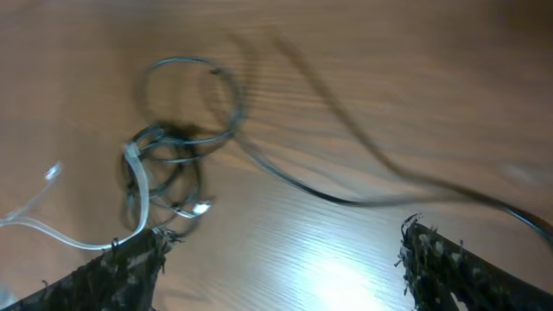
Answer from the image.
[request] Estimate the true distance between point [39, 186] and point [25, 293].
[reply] 10.6in
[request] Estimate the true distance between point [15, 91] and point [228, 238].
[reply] 26.3in
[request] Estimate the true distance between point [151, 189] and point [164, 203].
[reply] 1.3in
